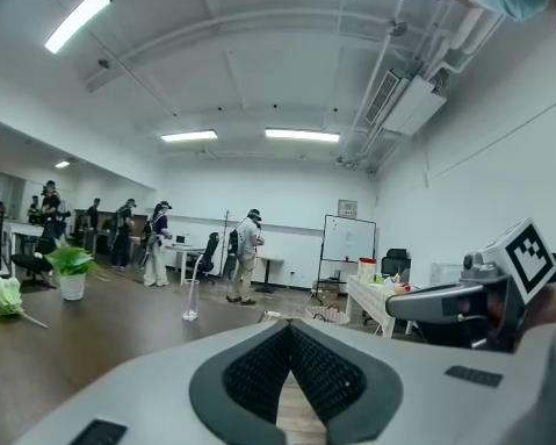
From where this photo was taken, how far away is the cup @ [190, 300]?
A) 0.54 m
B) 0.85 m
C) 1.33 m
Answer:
A) 0.54 m
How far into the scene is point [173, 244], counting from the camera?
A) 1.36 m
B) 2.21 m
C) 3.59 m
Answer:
C) 3.59 m
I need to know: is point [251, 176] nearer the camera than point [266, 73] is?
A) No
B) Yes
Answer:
A) No
